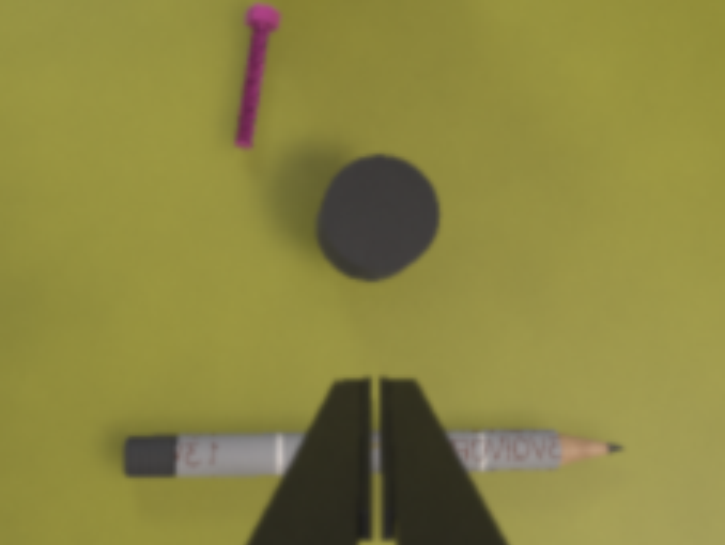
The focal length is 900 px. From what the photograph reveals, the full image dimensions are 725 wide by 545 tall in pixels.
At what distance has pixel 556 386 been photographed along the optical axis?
0.281 metres

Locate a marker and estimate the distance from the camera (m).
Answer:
[277,450], 0.257 m

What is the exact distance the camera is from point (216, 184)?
0.276 meters

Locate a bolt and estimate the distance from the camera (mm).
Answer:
(255, 68), 274 mm

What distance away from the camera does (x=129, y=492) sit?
0.262 metres

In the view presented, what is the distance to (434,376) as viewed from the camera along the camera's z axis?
10.90 inches

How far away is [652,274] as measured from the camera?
290mm

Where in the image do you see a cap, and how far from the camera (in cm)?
(376, 219), 25.2 cm
